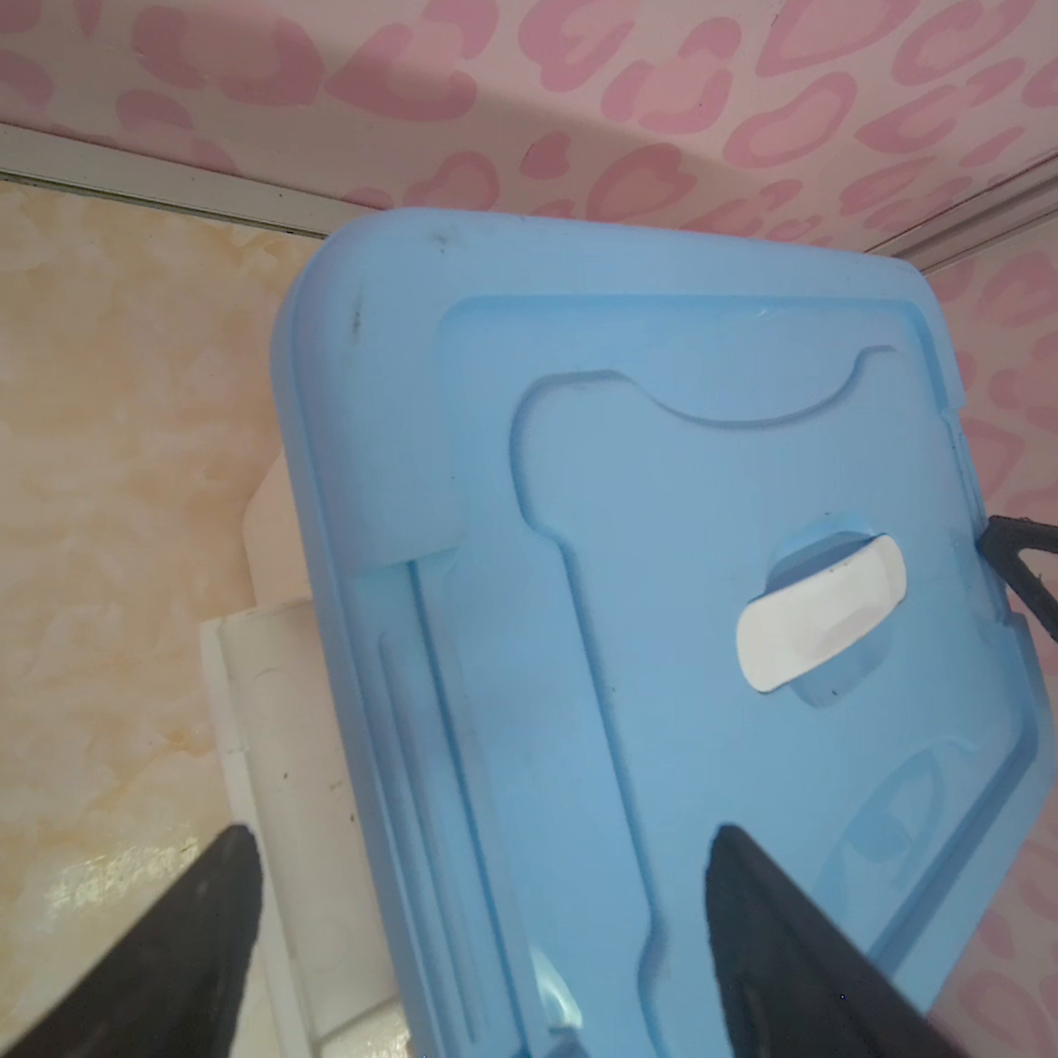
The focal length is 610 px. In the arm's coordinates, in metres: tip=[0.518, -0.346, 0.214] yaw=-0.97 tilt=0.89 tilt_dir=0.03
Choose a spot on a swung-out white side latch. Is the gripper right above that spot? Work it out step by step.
Swung-out white side latch: at (281, 686)
Spot straight below the gripper: (400, 835)
Offset right in the picture: about -0.013 m
Offset up in the picture: about 0.025 m
Picture right, in the arm's axes = (cos(yaw), sin(yaw)) = (cos(-0.97), sin(-0.97)) = (0.565, -0.825)
Picture up, in the arm's axes = (-sin(yaw), cos(yaw)) = (0.825, 0.565)
Move = offset right * picture right + offset up * picture up = -0.013 * (0.565, -0.825) + 0.025 * (0.825, 0.565) = (0.013, 0.025) m
Goal = tip + move = (0.518, -0.346) + (0.013, 0.025) = (0.531, -0.321) m
Length of the move = sqrt(0.013^2 + 0.025^2) = 0.028 m
Lined up (within 0.02 m)? 0.028 >= 0.02, so no
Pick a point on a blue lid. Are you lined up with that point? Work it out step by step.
Blue lid: at (647, 498)
Spot straight below the gripper: (400, 835)
Offset right in the picture: about 0.071 m
Offset up in the picture: about 0.070 m
Picture right, in the arm's axes = (cos(yaw), sin(yaw)) = (cos(-0.97), sin(-0.97)) = (0.565, -0.825)
Picture up, in the arm's axes = (-sin(yaw), cos(yaw)) = (0.825, 0.565)
Move = offset right * picture right + offset up * picture up = 0.071 * (0.565, -0.825) + 0.070 * (0.825, 0.565) = (0.098, -0.019) m
Goal = tip + move = (0.518, -0.346) + (0.098, -0.019) = (0.616, -0.365) m
Length of the move = sqrt(0.098^2 + (-0.019)^2) = 0.100 m
Lined up (within 0.02 m)? 0.100 >= 0.02, so no
